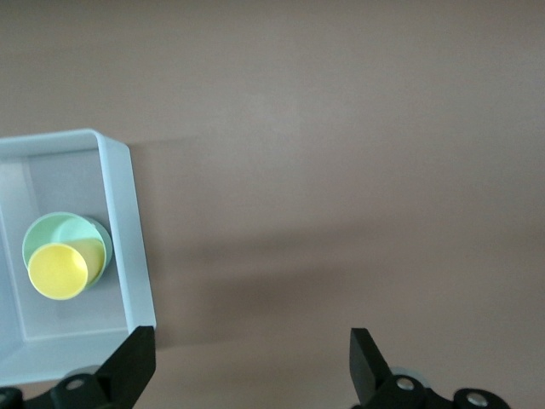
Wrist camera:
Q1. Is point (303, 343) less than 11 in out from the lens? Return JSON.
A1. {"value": false}

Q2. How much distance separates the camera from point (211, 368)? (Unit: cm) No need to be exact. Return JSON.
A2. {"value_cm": 56}

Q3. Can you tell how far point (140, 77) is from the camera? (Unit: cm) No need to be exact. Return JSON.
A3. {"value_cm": 49}

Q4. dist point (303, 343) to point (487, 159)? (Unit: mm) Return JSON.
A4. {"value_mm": 415}

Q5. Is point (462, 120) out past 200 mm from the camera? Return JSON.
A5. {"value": true}

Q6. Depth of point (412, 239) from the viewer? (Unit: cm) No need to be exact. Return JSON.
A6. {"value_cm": 53}

